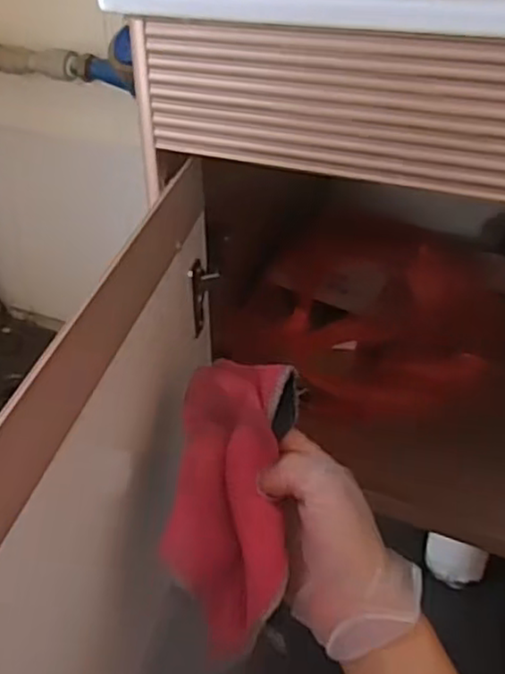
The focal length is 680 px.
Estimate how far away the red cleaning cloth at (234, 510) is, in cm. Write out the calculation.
Edges: (234, 363), (219, 656)
Actual size ≈ 16.4 cm
Apparent size = √((234 − 219)² + (656 − 363)²) = 293 px
Distance = focal length × actual size ÷ apparent size = 680 × 16.4 ÷ 293 = 38.1 cm
